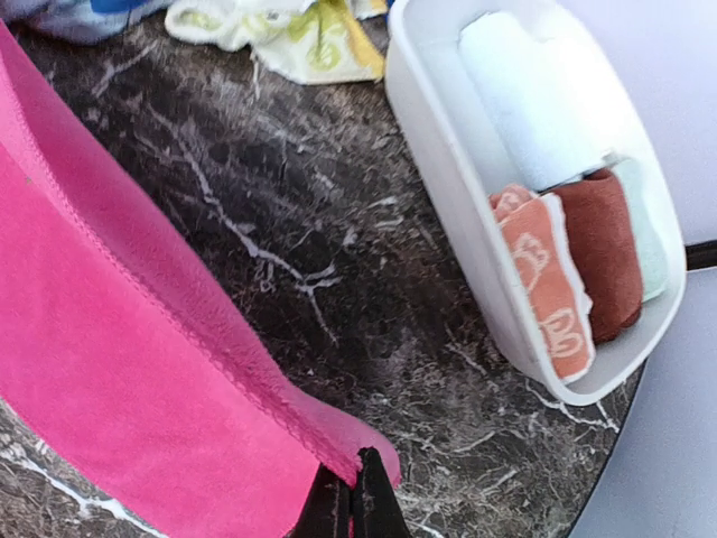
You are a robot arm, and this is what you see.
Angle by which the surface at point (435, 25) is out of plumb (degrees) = 15
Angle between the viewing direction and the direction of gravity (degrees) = 20
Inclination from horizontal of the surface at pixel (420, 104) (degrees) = 74
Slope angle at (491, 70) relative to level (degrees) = 67
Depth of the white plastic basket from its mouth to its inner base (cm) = 7.0
